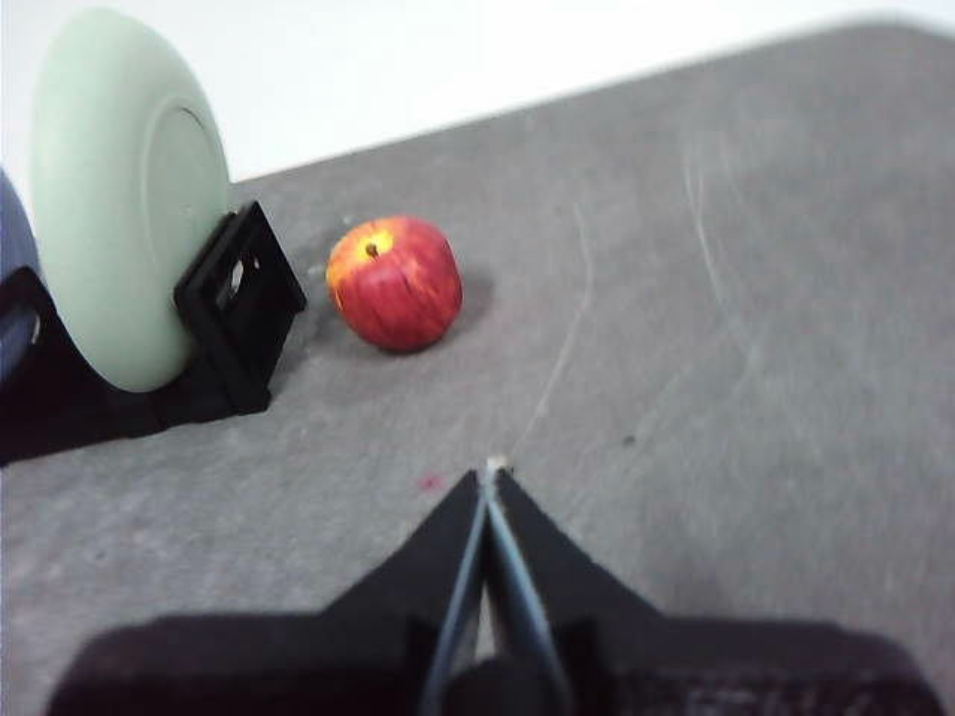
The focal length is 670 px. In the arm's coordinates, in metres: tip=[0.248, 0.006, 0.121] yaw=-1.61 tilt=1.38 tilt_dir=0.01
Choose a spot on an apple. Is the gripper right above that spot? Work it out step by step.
Apple: at (396, 282)
Going straight down, the gripper lands: below the image
Gap right in the image: about -0.060 m
Gap up in the image: about 0.212 m
Image right, in the arm's axes = (cos(yaw), sin(yaw)) = (cos(-1.61), sin(-1.61)) = (-0.039, -0.999)
Image up, in the arm's axes = (-sin(yaw), cos(yaw)) = (0.999, -0.039)
Move = gap right * image right + gap up * image up = -0.060 * (-0.039, -0.999) + 0.212 * (0.999, -0.039) = (0.214, 0.052) m
New position = tip + move = (0.248, 0.006) + (0.214, 0.052) = (0.462, 0.058) m
Length of the move = sqrt(0.214^2 + 0.052^2) = 0.220 m
Lined up (within 0.02 m)? 0.220 >= 0.02, so no
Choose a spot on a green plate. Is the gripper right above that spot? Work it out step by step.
Green plate: at (127, 194)
Going straight down, the gripper lands: below the image
Gap right in the image: about -0.160 m
Gap up in the image: about 0.194 m
Image right, in the arm's axes = (cos(yaw), sin(yaw)) = (cos(-1.61), sin(-1.61)) = (-0.039, -0.999)
Image up, in the arm's axes = (-sin(yaw), cos(yaw)) = (0.999, -0.039)
Move = gap right * image right + gap up * image up = -0.160 * (-0.039, -0.999) + 0.194 * (0.999, -0.039) = (0.200, 0.152) m
New position = tip + move = (0.248, 0.006) + (0.200, 0.152) = (0.448, 0.158) m
Length of the move = sqrt(0.200^2 + 0.152^2) = 0.251 m
Lined up (within 0.02 m)? 0.251 >= 0.02, so no
